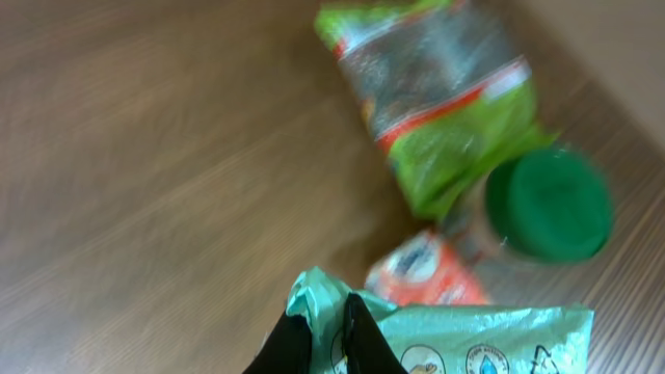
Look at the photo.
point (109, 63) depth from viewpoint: 243 mm
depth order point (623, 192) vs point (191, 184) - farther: Point (623, 192)
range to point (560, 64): 335 mm
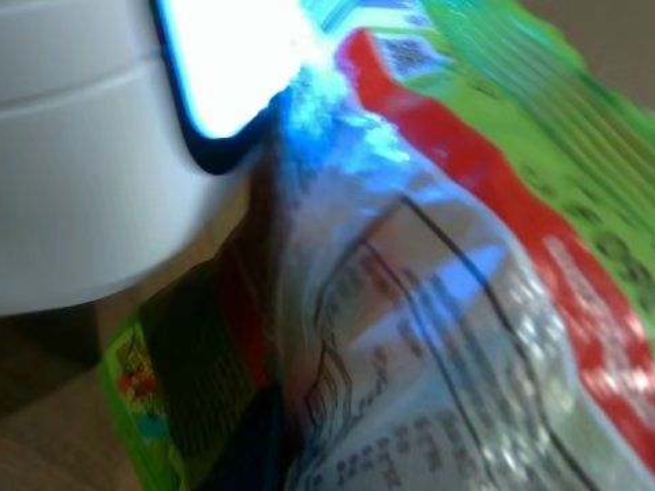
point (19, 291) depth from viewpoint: 61 mm
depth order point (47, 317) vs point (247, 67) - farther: Point (47, 317)
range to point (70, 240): 60 mm
